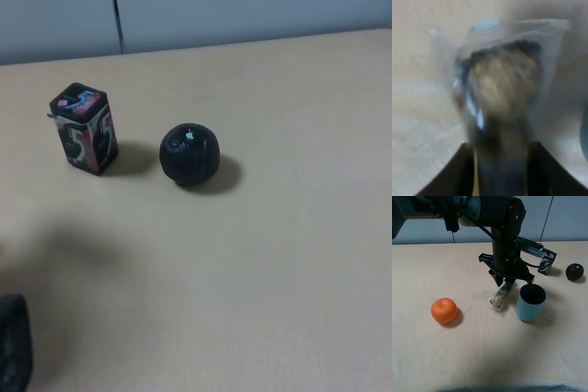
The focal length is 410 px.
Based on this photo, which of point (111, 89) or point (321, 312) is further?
point (111, 89)

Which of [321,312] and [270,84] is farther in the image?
[270,84]

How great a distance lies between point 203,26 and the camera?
2.207 ft

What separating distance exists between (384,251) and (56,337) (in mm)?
317

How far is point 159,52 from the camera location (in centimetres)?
67.0

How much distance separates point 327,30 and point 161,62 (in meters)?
0.29

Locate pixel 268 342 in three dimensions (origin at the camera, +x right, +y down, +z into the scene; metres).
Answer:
(0.061, 0.124, 0.352)

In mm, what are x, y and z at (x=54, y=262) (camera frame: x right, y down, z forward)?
(-143, 67, 423)

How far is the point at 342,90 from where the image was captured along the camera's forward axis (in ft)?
1.89

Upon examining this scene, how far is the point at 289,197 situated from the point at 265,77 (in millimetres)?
238

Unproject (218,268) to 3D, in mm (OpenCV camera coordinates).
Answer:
(22, 71, 402)

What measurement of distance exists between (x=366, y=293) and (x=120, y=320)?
224mm

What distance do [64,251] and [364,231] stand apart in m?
0.31

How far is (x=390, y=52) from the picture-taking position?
0.63 metres

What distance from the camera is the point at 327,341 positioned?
35.0 cm

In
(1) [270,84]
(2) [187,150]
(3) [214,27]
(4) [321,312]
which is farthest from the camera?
(3) [214,27]

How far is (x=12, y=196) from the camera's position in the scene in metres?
0.48

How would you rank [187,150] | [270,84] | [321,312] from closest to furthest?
[321,312]
[187,150]
[270,84]

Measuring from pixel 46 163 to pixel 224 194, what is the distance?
0.23 meters

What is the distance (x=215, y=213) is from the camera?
44.7 centimetres

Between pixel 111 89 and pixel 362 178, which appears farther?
pixel 111 89

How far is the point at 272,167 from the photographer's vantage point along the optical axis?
48.7 centimetres

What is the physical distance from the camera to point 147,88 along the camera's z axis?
60.9 centimetres
